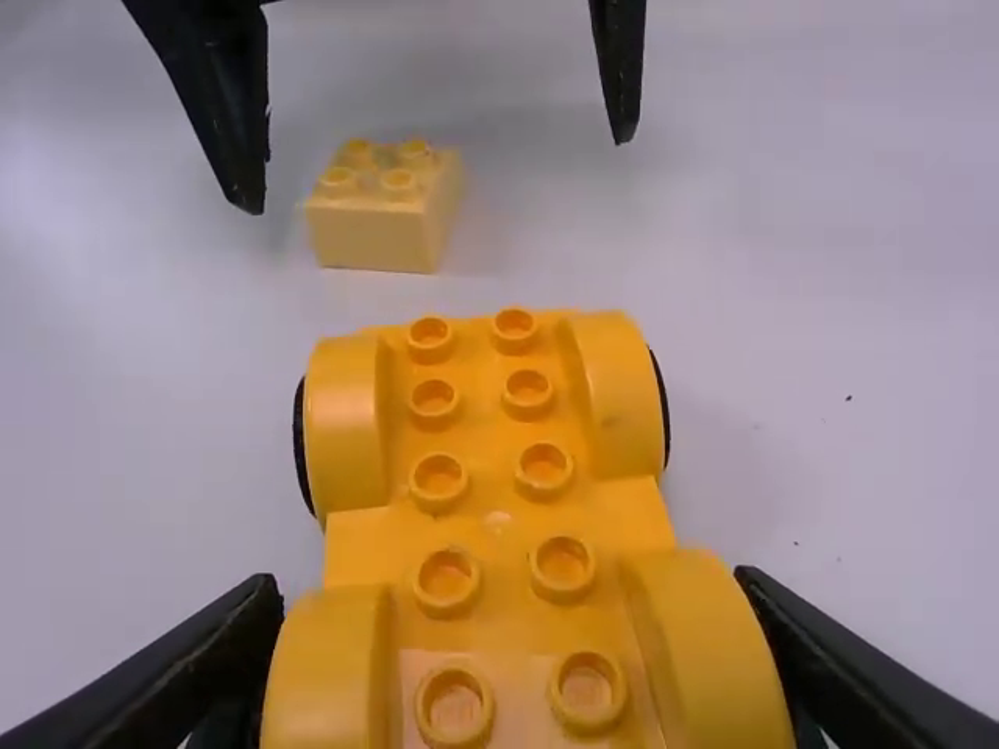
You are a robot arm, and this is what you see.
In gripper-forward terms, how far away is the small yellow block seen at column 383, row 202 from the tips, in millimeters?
88 mm
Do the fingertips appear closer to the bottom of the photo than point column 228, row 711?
no
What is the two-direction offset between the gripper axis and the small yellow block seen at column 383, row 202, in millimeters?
31 mm to the left / 46 mm up
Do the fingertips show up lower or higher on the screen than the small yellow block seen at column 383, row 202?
lower
